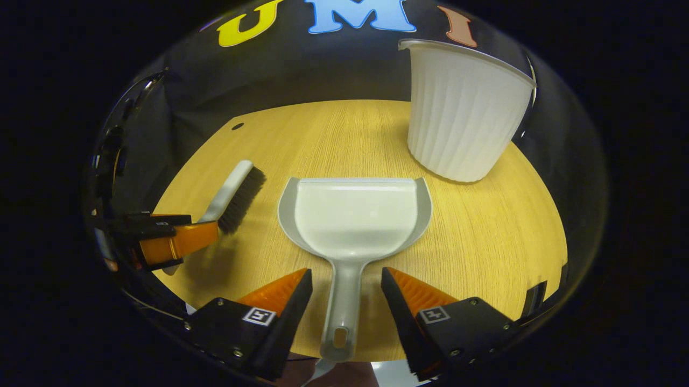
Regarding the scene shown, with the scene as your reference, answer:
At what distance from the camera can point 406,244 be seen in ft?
0.594

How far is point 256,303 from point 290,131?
0.408 m

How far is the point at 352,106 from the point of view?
0.456 m

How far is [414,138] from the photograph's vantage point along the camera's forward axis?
0.862 ft

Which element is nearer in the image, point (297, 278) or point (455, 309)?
point (455, 309)

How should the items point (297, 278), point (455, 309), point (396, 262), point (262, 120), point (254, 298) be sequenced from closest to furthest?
1. point (455, 309)
2. point (254, 298)
3. point (297, 278)
4. point (396, 262)
5. point (262, 120)

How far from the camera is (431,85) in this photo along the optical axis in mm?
153

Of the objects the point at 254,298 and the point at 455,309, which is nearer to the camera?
the point at 455,309

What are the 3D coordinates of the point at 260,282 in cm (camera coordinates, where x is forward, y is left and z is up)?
(17.2, 10.7, -12.0)

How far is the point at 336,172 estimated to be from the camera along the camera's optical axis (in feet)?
0.915

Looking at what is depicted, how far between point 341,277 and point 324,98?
1.980 feet

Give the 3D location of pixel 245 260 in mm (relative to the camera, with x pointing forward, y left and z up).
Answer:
(190, 135, -97)

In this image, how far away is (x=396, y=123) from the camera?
1.232 ft

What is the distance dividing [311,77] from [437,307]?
670 millimetres

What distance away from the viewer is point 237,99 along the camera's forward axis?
1.557 feet

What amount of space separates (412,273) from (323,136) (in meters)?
0.337

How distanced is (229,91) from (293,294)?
0.778 metres

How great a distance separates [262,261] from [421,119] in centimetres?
31.9

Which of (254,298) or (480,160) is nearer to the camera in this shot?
(254,298)

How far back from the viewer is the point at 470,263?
0.166 metres

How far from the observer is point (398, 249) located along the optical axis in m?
0.185

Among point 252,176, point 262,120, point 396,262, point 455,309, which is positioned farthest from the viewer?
point 262,120

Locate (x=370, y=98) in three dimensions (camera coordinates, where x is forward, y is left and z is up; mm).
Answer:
(490, -85, 385)
